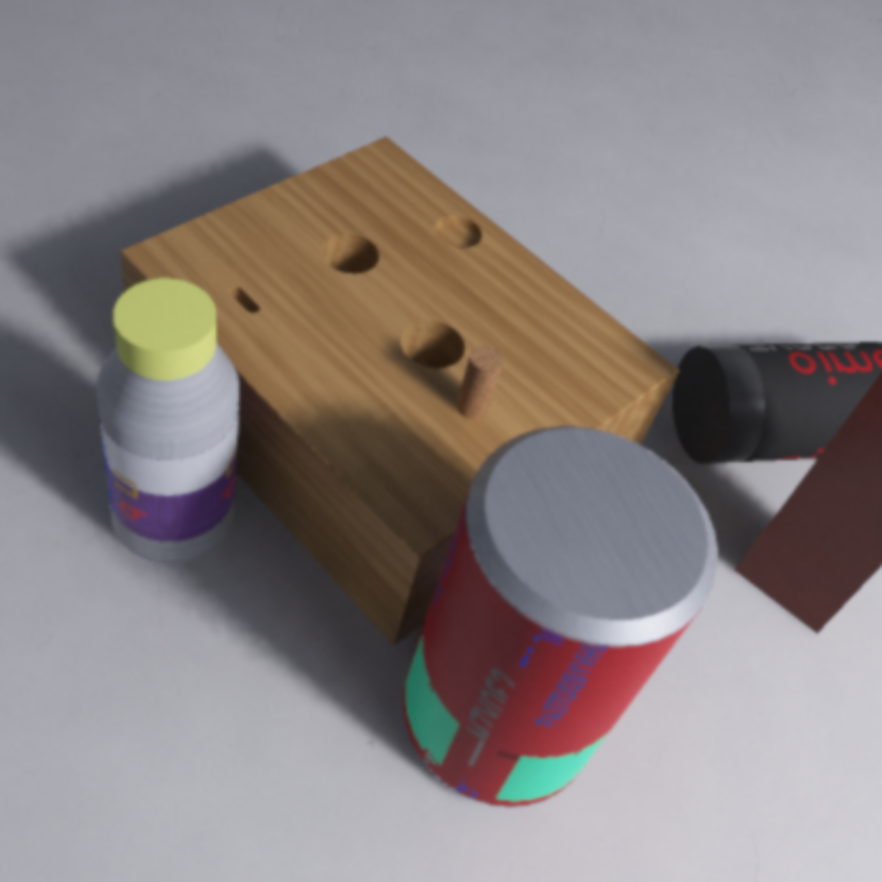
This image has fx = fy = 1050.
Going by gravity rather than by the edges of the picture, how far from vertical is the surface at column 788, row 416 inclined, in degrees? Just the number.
38
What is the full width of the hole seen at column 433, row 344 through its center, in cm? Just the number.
2.4
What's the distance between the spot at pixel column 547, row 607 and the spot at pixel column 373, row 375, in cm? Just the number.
14.2
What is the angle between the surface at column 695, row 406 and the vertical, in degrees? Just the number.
0
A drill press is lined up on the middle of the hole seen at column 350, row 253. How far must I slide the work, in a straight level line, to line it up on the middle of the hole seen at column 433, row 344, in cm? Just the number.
5.4
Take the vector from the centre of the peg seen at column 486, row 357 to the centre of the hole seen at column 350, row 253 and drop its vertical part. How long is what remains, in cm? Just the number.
8.5
